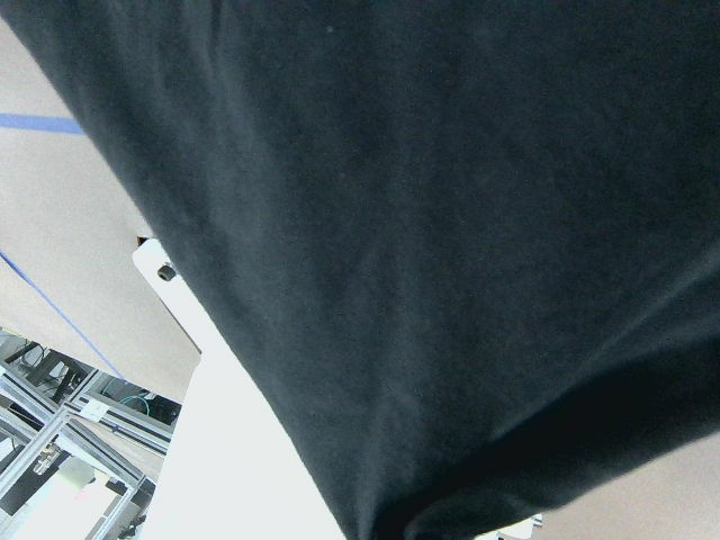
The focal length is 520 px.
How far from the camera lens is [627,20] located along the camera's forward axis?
12.8 cm

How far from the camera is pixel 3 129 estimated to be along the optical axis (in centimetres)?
32.2

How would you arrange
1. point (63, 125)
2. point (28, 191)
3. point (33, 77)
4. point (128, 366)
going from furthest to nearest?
point (128, 366)
point (28, 191)
point (63, 125)
point (33, 77)

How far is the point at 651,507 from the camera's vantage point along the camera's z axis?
301mm

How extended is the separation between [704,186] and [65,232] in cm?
41.0

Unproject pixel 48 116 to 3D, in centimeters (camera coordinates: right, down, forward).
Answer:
(-17.3, -8.4, 28.7)

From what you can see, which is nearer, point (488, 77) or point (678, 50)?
point (678, 50)

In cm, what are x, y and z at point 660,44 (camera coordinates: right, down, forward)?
(7.4, -5.6, 12.9)

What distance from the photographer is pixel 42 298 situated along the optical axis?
573 millimetres

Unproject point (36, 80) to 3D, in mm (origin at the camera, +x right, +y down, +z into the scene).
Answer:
(-167, -97, 266)

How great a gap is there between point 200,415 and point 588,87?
0.324m

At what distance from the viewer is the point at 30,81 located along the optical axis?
269 mm

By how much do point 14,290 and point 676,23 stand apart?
686mm

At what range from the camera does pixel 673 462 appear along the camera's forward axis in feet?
0.842

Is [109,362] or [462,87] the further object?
[109,362]

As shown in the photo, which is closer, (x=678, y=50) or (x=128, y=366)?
(x=678, y=50)

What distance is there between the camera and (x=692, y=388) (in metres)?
0.194

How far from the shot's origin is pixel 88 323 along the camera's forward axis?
0.562 m

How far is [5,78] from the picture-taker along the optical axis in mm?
278

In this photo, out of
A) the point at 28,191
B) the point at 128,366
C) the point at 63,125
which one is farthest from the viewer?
the point at 128,366

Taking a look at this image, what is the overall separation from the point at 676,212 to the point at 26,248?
19.94 inches

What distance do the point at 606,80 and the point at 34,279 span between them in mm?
565

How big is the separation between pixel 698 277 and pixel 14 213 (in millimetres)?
466
